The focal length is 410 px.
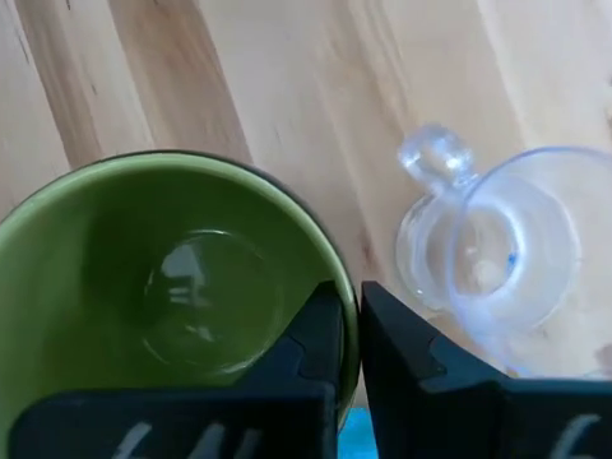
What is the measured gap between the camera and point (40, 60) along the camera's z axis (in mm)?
212

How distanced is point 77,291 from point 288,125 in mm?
131

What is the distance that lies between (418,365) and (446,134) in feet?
0.567

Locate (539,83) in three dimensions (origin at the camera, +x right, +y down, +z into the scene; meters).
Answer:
(0.122, -0.076, 0.212)

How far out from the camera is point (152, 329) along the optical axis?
0.139m

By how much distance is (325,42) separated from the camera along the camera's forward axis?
0.700 feet

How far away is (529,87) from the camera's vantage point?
0.697 feet

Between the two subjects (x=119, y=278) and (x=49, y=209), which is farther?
(x=119, y=278)

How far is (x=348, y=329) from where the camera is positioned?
0.285 ft

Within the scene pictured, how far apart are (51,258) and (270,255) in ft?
0.202

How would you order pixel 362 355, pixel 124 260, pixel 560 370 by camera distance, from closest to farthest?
pixel 362 355 → pixel 124 260 → pixel 560 370

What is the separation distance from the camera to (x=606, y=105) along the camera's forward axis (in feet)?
0.697

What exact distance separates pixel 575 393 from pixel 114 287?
12.6cm

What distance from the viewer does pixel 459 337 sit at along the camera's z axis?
0.211 m

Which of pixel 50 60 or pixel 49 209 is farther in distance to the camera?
pixel 50 60

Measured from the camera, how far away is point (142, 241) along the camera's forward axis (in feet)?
0.428

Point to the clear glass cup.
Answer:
[497,255]

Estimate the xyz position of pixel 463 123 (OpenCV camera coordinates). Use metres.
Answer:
(0.081, -0.055, 0.212)
